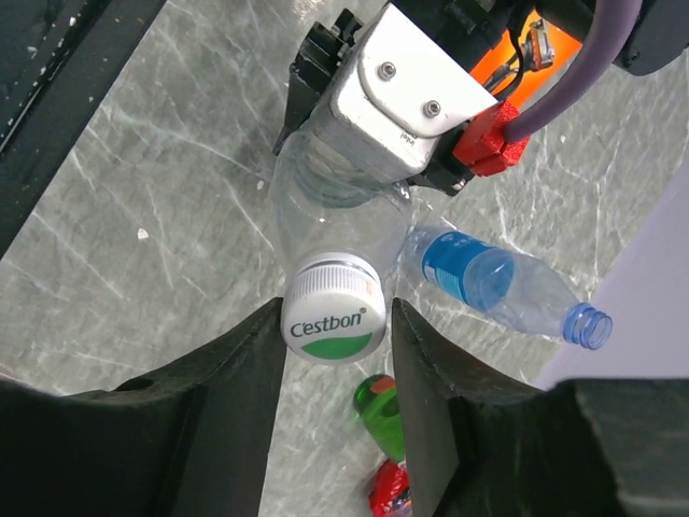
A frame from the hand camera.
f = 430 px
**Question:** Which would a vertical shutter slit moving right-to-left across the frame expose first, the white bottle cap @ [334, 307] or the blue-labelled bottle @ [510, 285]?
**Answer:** the blue-labelled bottle

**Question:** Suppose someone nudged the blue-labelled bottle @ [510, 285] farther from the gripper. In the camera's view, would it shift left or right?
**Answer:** right

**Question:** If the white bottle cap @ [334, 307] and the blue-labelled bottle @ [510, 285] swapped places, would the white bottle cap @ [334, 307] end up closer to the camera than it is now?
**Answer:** no

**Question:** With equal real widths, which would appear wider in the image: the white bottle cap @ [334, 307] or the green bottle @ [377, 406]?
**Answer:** the white bottle cap

